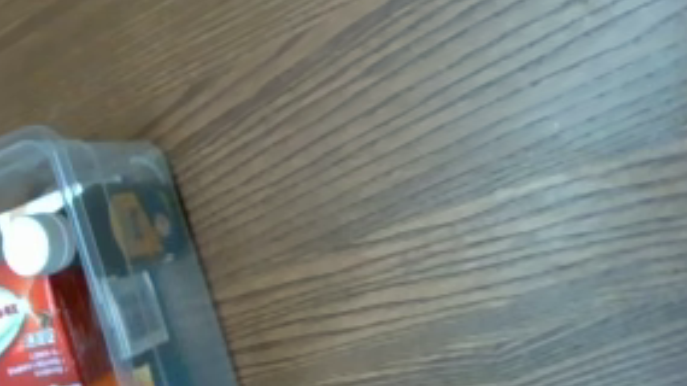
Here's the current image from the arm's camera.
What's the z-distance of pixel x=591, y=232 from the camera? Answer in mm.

384 mm

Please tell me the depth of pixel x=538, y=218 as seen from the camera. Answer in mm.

394 mm

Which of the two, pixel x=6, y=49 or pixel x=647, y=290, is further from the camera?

Pixel x=6, y=49

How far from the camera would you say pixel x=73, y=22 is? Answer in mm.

505 mm

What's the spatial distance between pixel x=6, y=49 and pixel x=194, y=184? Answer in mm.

179 mm

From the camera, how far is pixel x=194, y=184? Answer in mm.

479 mm

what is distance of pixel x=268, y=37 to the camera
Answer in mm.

446 mm

